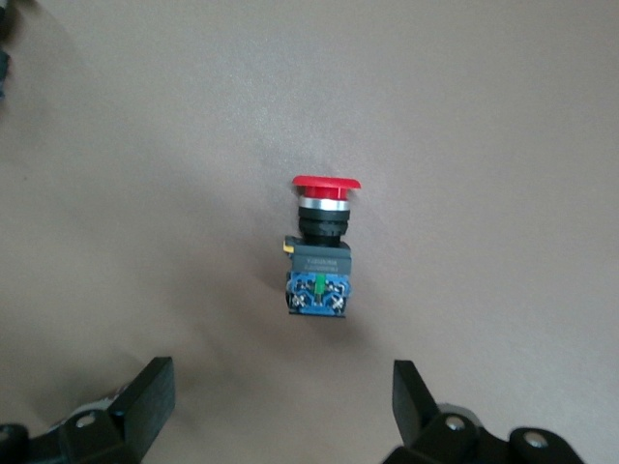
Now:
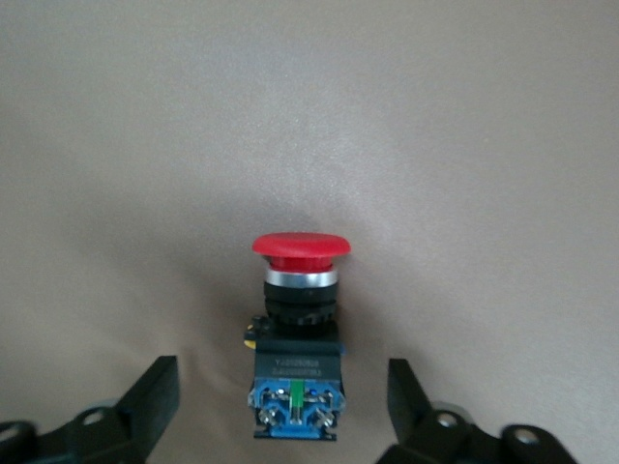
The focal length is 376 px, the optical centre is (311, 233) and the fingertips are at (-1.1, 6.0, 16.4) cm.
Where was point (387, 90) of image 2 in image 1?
[389, 77]
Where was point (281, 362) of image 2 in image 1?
[311, 261]
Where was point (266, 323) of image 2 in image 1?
[297, 239]
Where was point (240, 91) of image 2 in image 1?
[282, 70]
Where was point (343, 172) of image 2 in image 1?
[355, 135]
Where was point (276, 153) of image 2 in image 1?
[307, 118]
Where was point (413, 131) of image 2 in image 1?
[406, 109]
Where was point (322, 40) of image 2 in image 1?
[345, 36]
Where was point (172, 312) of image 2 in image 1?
[226, 233]
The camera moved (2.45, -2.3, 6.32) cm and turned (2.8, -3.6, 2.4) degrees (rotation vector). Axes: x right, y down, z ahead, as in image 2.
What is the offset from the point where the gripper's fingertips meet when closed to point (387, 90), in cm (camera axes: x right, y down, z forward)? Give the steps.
Match in image 1: (389, 77)
Lens distortion: small
With the camera's turn undone = (389, 77) rotated by (-2.8, 3.6, -2.4) degrees = (406, 92)
Disparity in x = 406 - 387 = 19 px
Pixels from centre = 406 - 311 = 95 px
Depth = (focal length * move right - pixels from centre * move ahead) / disparity = (376 * 2.45 - 95 * 6.32) / 19 = (921.2 - 600.4) / 19 = 320.8 / 19 = 16.9 cm
Right of the camera = (x - centre x) * depth / focal length = (387 - 311) * 16.9 / 376 = 3.4 cm
Down from the camera = (y - centre y) * depth / focal length = (90 - 233) * 16.9 / 376 = -6.4 cm
Offset = (right, down, depth) - fingertips = (3.4, -6.4, 16.9) - (-1.1, 6.0, 16.4) = (4.5, -12.4, 0.5) cm
If I closed now, would that point be between the fingertips? no
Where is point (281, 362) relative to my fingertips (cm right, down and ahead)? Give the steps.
Match in image 1: (311, 261)
Lens distortion: small
With the camera's turn undone = (311, 261) rotated by (-2.8, 3.6, -2.4) degrees = (336, 279)
Disparity in y = 279 - 362 = -83 px
Pixels from centre = 279 - 233 = 46 px
Depth = (focal length * move down - pixels from centre * move ahead) / disparity = (376 * (-2.3) - 46 * 6.32) / (-83) = (-864.8 - 290.72) / (-83) = -1155.52 / (-83) = 13.9 cm
Right of the camera = (x - centre x) * depth / focal length = (281 - 311) * 13.9 / 376 = -1.1 cm
Down from the camera = (y - centre y) * depth / focal length = (362 - 233) * 13.9 / 376 = 4.8 cm
Offset = (right, down, depth) - fingertips = (-1.1, 4.8, 13.9) - (-1.1, 6.0, 16.4) = (0.0, -1.2, -2.5) cm
If I closed now, would that point be between the fingertips? maybe
